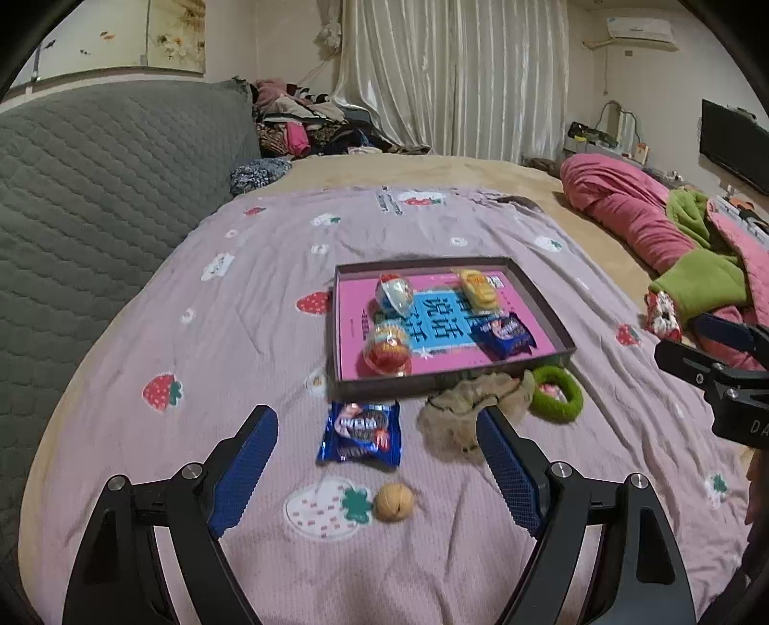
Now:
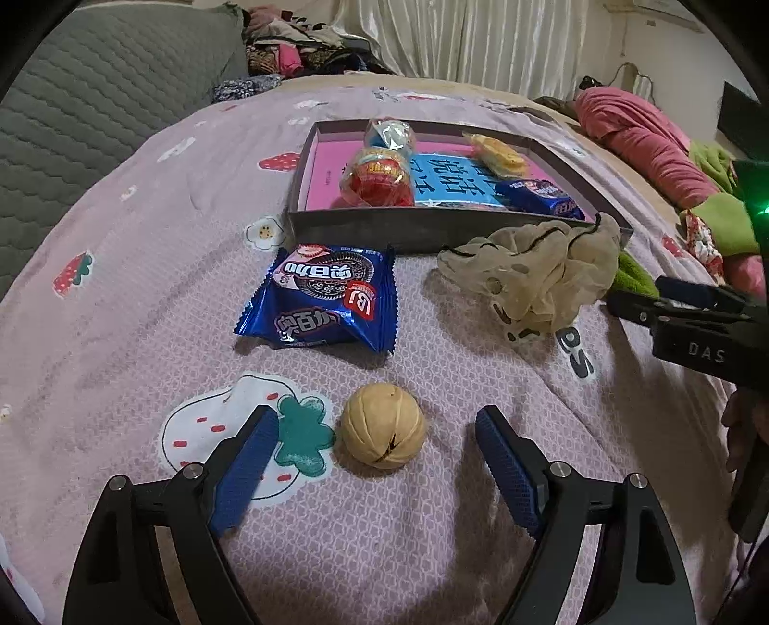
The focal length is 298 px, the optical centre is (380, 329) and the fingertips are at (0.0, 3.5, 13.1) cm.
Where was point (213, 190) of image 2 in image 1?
[266, 332]
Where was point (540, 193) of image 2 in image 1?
[502, 334]
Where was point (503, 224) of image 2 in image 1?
[467, 374]
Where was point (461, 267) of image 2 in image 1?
[435, 416]
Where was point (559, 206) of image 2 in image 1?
[514, 344]
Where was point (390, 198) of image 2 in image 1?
[396, 367]
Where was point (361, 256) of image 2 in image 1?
[381, 412]
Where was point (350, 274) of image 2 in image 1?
[376, 424]
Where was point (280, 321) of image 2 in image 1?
[341, 451]
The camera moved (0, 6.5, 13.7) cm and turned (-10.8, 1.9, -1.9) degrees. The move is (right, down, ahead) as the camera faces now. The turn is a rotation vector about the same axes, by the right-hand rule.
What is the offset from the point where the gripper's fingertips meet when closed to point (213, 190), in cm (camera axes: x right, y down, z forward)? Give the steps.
Same point in image 1: (266, 332)
Lens distortion: too large to triangulate
Depth by eye: about 23.5 cm
Right of the camera: about -16.4 cm
Down from the camera: about -13.6 cm
Offset = (right, down, depth) - fingertips = (-16.4, -13.6, 23.5) - (0.0, 3.5, 13.1) = (-16.4, -17.1, 10.4) cm
Between the fingers? no
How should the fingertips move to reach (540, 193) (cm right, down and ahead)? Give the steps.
Same point in image 1: (502, 334)
Lens distortion: too large to triangulate
Depth by eye: about 21.6 cm
Right of the camera: about 14.3 cm
Down from the camera: about -12.1 cm
Offset = (right, down, depth) - fingertips = (14.3, -12.1, 21.6) - (0.0, 3.5, 13.1) = (14.3, -15.6, 8.5) cm
Between the fingers? no
